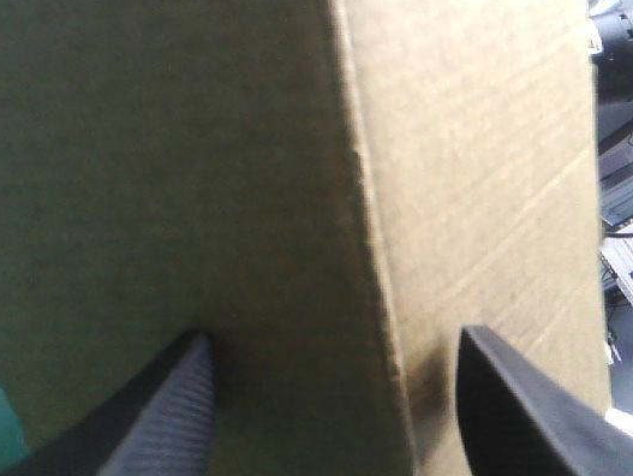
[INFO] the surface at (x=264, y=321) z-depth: 11 cm
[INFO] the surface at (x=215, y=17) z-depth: 10 cm
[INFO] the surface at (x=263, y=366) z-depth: 12 cm
